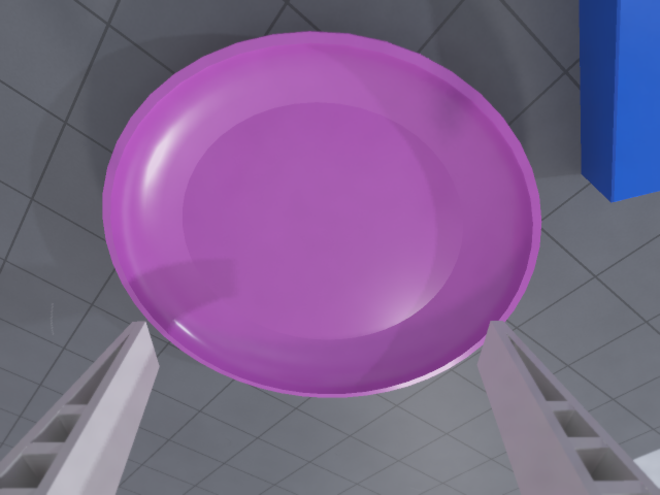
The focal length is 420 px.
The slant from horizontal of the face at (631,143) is 0 degrees.
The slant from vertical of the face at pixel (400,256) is 90 degrees.
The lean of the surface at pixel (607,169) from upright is 2 degrees.
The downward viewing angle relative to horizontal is 55 degrees.
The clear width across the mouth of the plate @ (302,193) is 0.13 m.
